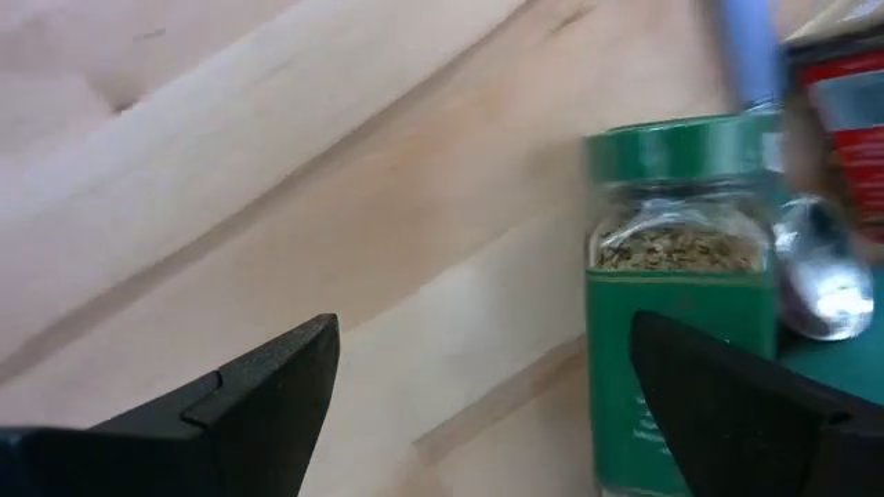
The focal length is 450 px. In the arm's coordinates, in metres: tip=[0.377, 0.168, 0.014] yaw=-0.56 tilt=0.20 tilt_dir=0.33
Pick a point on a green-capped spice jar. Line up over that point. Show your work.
Green-capped spice jar: pixel (678, 262)
Going straight down, the gripper lands at: (469, 300)
Offset right in the picture: about 0.038 m
Offset up in the picture: about 0.019 m
Picture right, in the arm's axes = (cos(yaw), sin(yaw)) = (cos(-0.56), sin(-0.56)) = (0.847, -0.531)
Picture up, in the arm's axes = (-sin(yaw), cos(yaw)) = (0.531, 0.847)
Move = offset right * picture right + offset up * picture up = 0.038 * (0.847, -0.531) + 0.019 * (0.531, 0.847) = (0.042, -0.004) m
New position = tip + move = (0.377, 0.168) + (0.042, -0.004) = (0.419, 0.164) m
Length of the move = sqrt(0.042^2 + (-0.004)^2) = 0.042 m
Lined up to begin with (within 0.02 m)? 0.042 >= 0.02, so no
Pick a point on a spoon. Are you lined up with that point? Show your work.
Spoon: pixel (815, 282)
Going straight down, the gripper lands at: (469, 300)
Offset right in the picture: about 0.094 m
Offset up in the picture: about 0.007 m
Picture right, in the arm's axes = (cos(yaw), sin(yaw)) = (cos(-0.56), sin(-0.56)) = (0.847, -0.531)
Picture up, in the arm's axes = (-sin(yaw), cos(yaw)) = (0.531, 0.847)
Move = offset right * picture right + offset up * picture up = 0.094 * (0.847, -0.531) + 0.007 * (0.531, 0.847) = (0.083, -0.044) m
New position = tip + move = (0.377, 0.168) + (0.083, -0.044) = (0.460, 0.124) m
Length of the move = sqrt(0.083^2 + (-0.044)^2) = 0.094 m
Lined up (within 0.02 m)? 0.094 >= 0.02, so no
